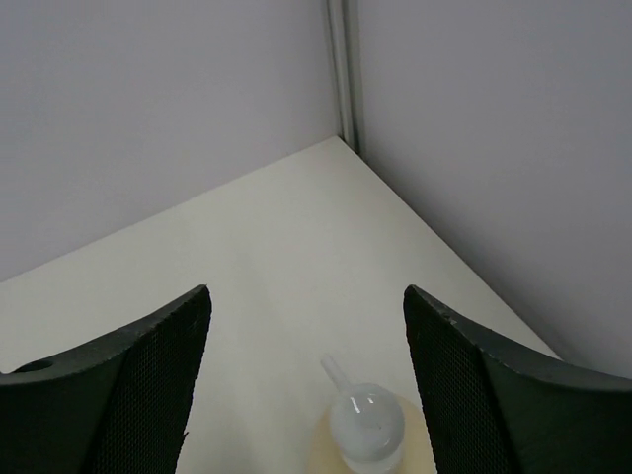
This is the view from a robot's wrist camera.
Operator: Which one is farther, camera-wise: the point at 472,170 or the point at 499,69?
Robot: The point at 472,170
Operator: Could you work out the distance between the point at 472,170 and the point at 593,118?
Robot: 14 centimeters
Operator: which is nearer, the peach bottle @ 364,427 or the point at 593,118
Robot: The peach bottle @ 364,427
Operator: Camera distance of the point at 487,185?
Robot: 36 centimeters
Operator: Depth reading at the point at 468,82?
Robot: 32 centimeters
Operator: How long would a straight line from the peach bottle @ 364,427 to the point at 511,258 be?
Robot: 29 centimeters
Operator: Is distance camera to the point at 511,258 smaller than 60 centimeters? Write 1 for yes and 0 for no.
Robot: 1
Operator: What distance separates the point at 457,91 from the point at 487,185?
Robot: 9 centimeters
